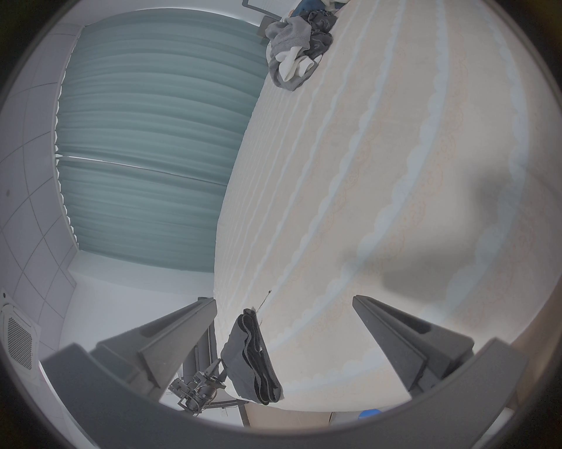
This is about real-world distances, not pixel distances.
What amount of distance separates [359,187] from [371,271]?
0.265 ft

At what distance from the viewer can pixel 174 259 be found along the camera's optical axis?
208.4cm

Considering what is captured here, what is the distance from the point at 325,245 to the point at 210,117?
163.8cm

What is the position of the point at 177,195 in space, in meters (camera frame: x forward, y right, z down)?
(1.550, -1.210, -0.347)

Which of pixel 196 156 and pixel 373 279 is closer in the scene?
pixel 373 279

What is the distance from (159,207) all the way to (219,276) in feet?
4.699

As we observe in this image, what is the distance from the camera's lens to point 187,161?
4.509 feet

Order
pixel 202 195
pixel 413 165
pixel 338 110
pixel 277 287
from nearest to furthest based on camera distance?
pixel 413 165 < pixel 338 110 < pixel 277 287 < pixel 202 195

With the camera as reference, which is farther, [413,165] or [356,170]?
[356,170]

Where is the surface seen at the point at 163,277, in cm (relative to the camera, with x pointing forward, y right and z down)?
(196.6, -186.7, 84.2)

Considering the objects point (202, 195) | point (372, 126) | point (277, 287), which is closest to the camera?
point (372, 126)

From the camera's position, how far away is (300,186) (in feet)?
0.773

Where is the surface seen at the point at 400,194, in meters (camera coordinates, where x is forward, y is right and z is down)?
(0.102, 0.097, -0.025)

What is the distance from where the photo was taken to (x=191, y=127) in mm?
1188

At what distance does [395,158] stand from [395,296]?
114 millimetres

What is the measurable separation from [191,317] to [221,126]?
1671 millimetres

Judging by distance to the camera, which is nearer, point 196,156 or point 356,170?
point 356,170

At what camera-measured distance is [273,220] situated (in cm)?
30.4

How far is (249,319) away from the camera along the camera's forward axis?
29.1 centimetres

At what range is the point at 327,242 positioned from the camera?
168 mm

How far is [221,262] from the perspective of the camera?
865 millimetres

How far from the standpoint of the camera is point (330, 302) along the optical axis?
146 mm
